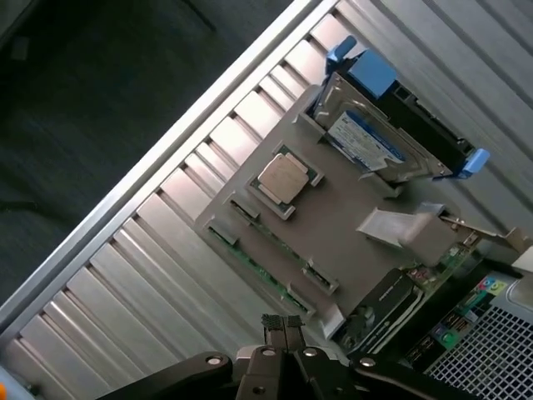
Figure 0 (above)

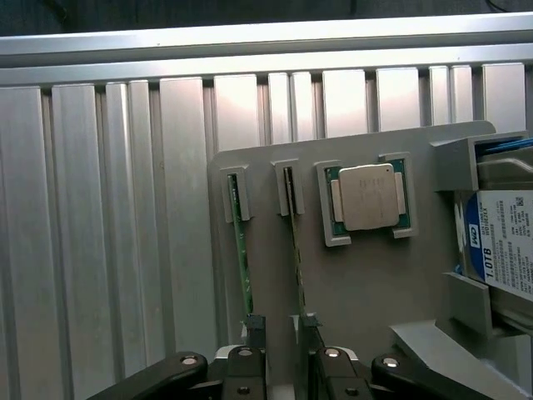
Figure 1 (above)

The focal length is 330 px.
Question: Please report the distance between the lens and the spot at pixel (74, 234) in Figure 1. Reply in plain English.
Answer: Measured from the camera, the spot at pixel (74, 234) in Figure 1 is 0.241 m away.

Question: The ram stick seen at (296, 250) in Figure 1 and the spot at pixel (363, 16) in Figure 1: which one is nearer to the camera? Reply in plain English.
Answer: Looking at the ram stick seen at (296, 250) in Figure 1 and the spot at pixel (363, 16) in Figure 1, the camera sits closer to the ram stick seen at (296, 250) in Figure 1.

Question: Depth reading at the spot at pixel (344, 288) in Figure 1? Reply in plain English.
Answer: The estimated depth of the spot at pixel (344, 288) in Figure 1 from the camera is 0.237 m.

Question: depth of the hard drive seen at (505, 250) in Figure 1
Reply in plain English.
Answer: The z-distance from the camera to the hard drive seen at (505, 250) in Figure 1 is 0.186 m.

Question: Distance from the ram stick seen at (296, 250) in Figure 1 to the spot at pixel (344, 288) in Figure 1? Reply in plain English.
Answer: The distance from the spot at pixel (344, 288) in Figure 1 to the ram stick seen at (296, 250) in Figure 1 is 0.050 m.

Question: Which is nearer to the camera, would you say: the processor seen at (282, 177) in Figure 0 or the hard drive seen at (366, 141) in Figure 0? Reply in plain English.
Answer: In the comparison between the processor seen at (282, 177) in Figure 0 and the hard drive seen at (366, 141) in Figure 0, the closer to the camera is the hard drive.

